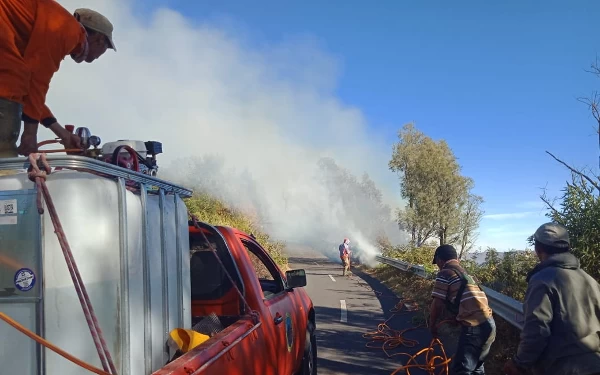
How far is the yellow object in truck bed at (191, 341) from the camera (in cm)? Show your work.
Opposite edges: (171, 330), (205, 342)
Real span ≈ 21.2 cm
Span in pixels = √((205 - 171)² + (342 - 330)²) = 36 px
Focal length ≈ 490 px
Distance from the camera = focal length · real span / span in pixels = 490 · 21.2 / 36 = 288.6 cm
